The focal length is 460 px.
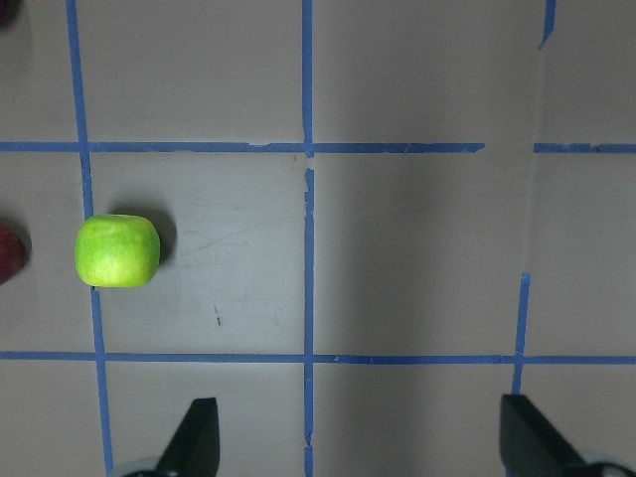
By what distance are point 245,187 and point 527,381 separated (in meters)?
0.388

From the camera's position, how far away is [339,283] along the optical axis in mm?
512

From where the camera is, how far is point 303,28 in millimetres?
462

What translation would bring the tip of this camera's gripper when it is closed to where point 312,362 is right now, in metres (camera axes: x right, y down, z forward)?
(-0.022, 0.082, 0.369)

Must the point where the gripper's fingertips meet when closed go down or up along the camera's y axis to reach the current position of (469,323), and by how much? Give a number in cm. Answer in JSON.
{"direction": "down", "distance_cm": 3.6}

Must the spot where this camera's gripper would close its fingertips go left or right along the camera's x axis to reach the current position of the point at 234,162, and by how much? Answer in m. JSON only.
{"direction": "left", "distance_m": 0.104}

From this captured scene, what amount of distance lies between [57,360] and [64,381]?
2.7 centimetres

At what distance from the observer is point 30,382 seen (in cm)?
53.6

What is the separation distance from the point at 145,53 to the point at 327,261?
0.286 m

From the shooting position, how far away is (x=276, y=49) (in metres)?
0.466

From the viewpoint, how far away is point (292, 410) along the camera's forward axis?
54.1cm

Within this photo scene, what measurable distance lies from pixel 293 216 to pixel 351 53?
0.177 metres

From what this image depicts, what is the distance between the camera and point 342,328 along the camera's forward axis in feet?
1.711

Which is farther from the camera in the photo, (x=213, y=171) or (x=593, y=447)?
(x=593, y=447)

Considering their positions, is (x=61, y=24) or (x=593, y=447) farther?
(x=593, y=447)

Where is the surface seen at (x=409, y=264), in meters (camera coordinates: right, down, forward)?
(0.098, 0.027, 0.507)

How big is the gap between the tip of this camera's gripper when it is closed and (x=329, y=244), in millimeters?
347

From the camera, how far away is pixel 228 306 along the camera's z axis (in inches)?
20.38

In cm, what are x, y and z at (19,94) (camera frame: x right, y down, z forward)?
(-31.2, -15.1, 47.5)

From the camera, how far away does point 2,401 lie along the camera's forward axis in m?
0.541

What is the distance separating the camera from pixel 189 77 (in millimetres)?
471

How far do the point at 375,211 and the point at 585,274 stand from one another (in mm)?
244

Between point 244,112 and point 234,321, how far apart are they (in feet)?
0.751

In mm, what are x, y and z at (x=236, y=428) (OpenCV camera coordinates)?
(-100, 223, 546)

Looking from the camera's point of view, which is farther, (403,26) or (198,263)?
(198,263)
